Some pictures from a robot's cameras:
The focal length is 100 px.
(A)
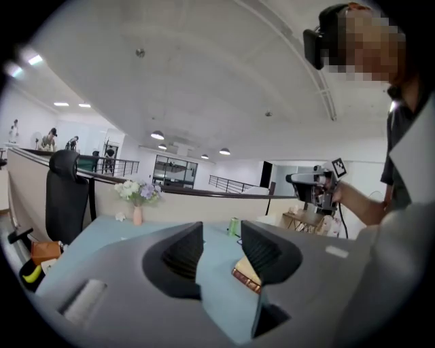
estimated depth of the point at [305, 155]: 2.66 metres
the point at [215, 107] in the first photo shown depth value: 3.07 metres
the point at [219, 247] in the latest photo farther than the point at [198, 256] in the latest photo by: 0.47 metres
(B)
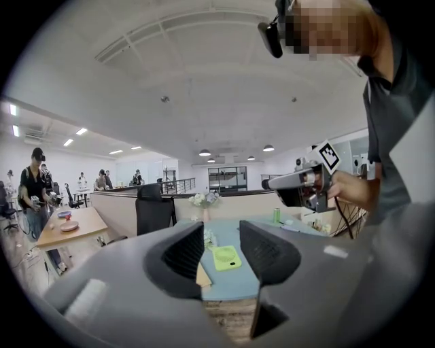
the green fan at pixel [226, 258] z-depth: 0.44 metres
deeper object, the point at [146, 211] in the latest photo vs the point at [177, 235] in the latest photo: the point at [146, 211] in the latest photo
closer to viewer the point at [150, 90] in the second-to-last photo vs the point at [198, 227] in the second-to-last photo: the point at [198, 227] in the second-to-last photo
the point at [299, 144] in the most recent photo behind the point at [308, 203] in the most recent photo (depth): 3.59 metres
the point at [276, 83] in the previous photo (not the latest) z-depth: 1.80 metres
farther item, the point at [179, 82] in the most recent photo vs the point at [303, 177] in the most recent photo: the point at [179, 82] in the most recent photo
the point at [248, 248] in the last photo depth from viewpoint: 0.08 metres
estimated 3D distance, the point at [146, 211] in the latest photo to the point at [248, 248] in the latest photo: 1.21 metres
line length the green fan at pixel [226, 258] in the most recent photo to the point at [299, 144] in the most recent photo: 5.18 metres
